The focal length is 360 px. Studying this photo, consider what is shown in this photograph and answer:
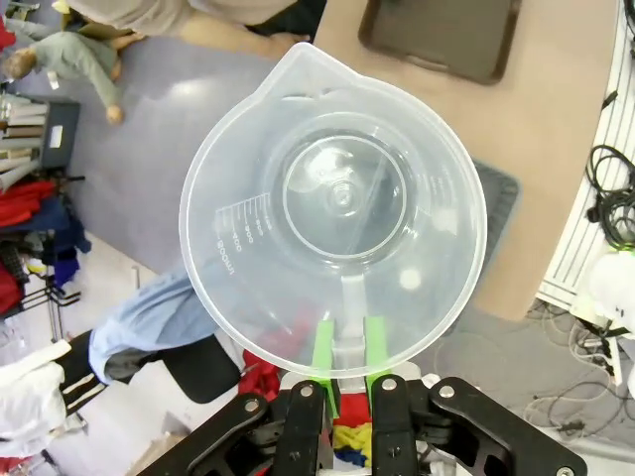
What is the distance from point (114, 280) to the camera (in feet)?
7.674

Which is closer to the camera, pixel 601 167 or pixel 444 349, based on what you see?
pixel 601 167

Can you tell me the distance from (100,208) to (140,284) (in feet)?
2.075

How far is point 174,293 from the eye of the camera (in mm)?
1474

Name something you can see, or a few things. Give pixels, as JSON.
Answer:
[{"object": "beaker", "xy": [332, 208]}]

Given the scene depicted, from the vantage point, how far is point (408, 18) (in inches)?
23.51

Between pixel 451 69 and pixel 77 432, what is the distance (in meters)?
5.060

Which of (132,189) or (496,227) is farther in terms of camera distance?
(132,189)

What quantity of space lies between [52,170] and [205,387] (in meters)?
2.086

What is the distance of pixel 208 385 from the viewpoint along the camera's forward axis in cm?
162.6

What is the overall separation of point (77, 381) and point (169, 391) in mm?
967

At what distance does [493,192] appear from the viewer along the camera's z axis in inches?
24.61

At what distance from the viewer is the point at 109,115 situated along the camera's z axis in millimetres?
1939

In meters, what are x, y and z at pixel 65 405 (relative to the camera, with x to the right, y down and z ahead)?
(-1.323, 0.839, 1.400)

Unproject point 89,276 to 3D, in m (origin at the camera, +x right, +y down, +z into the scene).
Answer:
(-1.837, 0.259, 2.453)

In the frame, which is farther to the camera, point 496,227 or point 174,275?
point 174,275

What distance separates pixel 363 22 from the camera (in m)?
0.604

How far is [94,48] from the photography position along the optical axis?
1674mm
